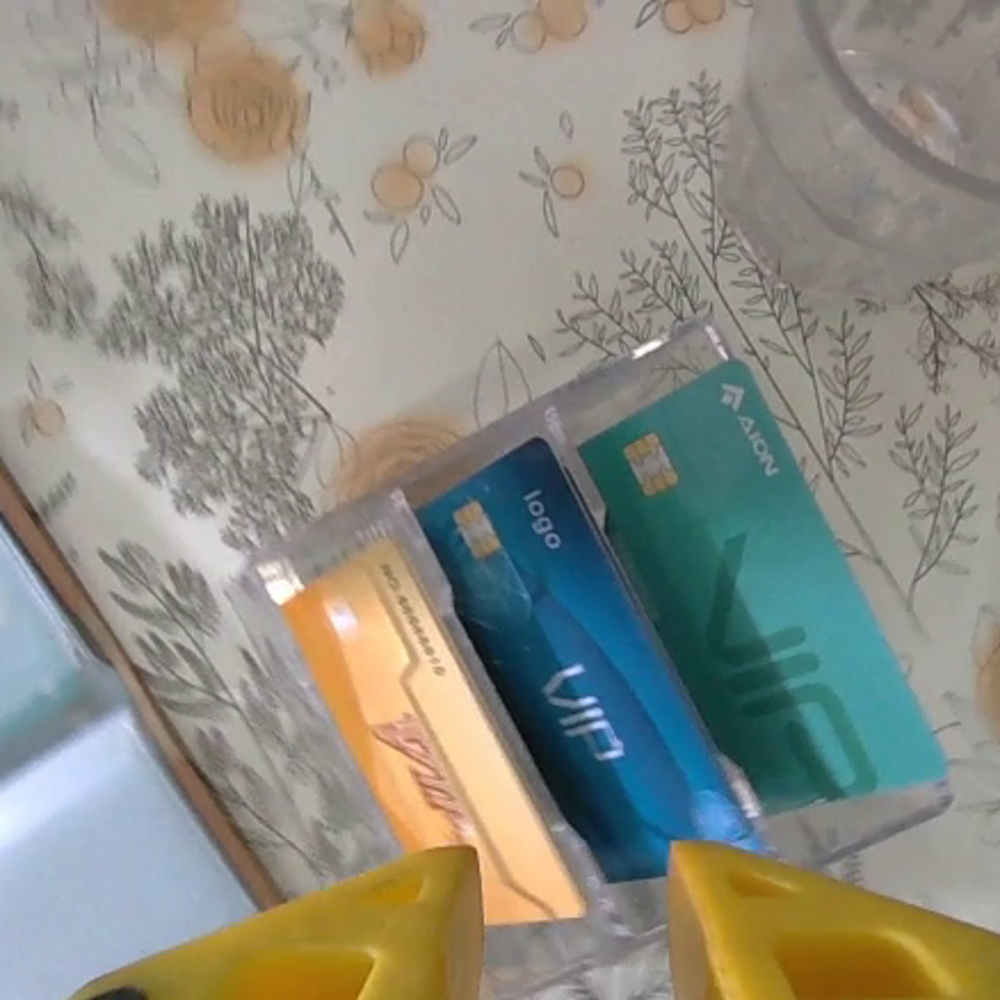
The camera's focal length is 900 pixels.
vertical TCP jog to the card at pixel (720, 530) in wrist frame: 0.2 cm up
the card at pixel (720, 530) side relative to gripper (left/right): right
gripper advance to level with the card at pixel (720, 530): 8.7 cm
